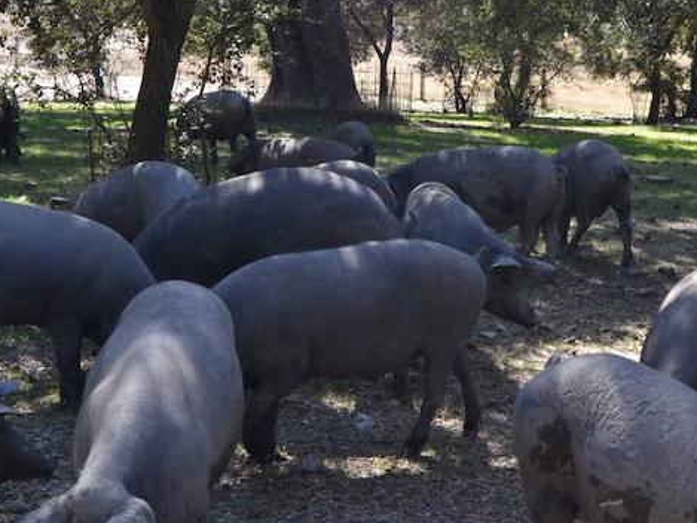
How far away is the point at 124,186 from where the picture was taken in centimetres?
1152

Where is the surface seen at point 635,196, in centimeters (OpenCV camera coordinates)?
(430, -97, 1885)

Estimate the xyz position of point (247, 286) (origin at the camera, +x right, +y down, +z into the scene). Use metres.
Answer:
(-0.60, 0.14, 7.67)

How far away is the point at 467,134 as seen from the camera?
27125 millimetres

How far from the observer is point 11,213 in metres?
8.90

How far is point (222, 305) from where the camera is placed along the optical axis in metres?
7.15

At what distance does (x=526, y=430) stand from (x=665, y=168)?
18001 mm

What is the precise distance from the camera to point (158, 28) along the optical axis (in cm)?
1607

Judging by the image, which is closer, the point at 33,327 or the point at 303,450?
the point at 303,450

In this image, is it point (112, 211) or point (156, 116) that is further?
point (156, 116)

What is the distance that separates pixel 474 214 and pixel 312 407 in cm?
243

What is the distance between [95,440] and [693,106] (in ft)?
124

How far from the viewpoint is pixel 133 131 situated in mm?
16870

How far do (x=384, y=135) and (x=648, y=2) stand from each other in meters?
13.0

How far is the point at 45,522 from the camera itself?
472 centimetres

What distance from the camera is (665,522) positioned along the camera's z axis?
5.02m

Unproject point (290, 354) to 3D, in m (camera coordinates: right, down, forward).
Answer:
(-0.33, 0.54, 7.52)

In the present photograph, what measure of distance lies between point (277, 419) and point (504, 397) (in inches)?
69.3

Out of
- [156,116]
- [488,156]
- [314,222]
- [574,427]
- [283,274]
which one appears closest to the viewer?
[574,427]

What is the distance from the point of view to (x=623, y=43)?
3511 cm

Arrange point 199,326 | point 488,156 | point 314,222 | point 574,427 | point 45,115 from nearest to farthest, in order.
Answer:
point 574,427 < point 199,326 < point 314,222 < point 488,156 < point 45,115

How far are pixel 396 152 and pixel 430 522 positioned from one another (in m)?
15.6

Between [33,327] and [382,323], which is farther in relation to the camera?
[33,327]
